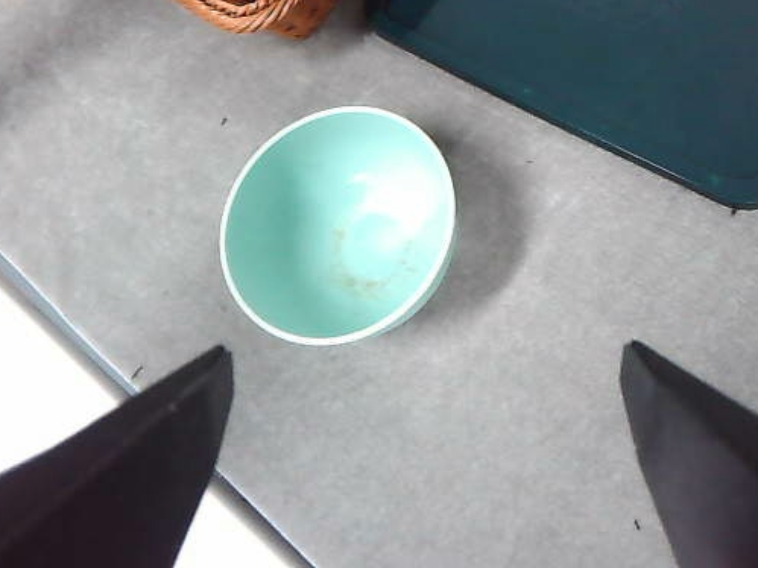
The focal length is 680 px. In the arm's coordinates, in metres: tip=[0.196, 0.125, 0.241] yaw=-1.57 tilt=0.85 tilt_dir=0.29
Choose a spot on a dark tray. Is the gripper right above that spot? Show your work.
Dark tray: pixel (693, 28)
Where the gripper would land: (571, 460)
Offset right in the image ≈ 0.083 m
Offset up in the image ≈ 0.216 m
Image right, in the arm's axes = (cos(yaw), sin(yaw)) = (cos(-1.57), sin(-1.57)) = (0.001, -1.000)
Image up, in the arm's axes = (-sin(yaw), cos(yaw)) = (1.000, 0.001)
Move = offset right · image right + offset up · image up = 0.083 · (0.001, -1.000) + 0.216 · (1.000, 0.001) = (0.216, -0.083) m
Goal = tip + move = (0.196, 0.125) + (0.216, -0.083) = (0.412, 0.042) m
Length of the move = √(0.216² + (-0.083)²) = 0.231 m
Lined up (within 0.02 m)? 0.231 ≥ 0.02, so no
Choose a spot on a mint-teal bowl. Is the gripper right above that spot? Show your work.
Mint-teal bowl: pixel (339, 227)
Where the gripper would land: (571, 460)
Offset right in the image ≈ -0.118 m
Offset up in the image ≈ 0.124 m
Image right, in the arm's axes = (cos(yaw), sin(yaw)) = (cos(-1.57), sin(-1.57)) = (0.001, -1.000)
Image up, in the arm's axes = (-sin(yaw), cos(yaw)) = (1.000, 0.001)
Move = offset right · image right + offset up · image up = -0.118 · (0.001, -1.000) + 0.124 · (1.000, 0.001) = (0.124, 0.118) m
Goal = tip + move = (0.196, 0.125) + (0.124, 0.118) = (0.320, 0.243) m
Length of the move = √(0.124² + 0.118²) = 0.171 m
Lined up (within 0.02 m)? 0.171 ≥ 0.02, so no
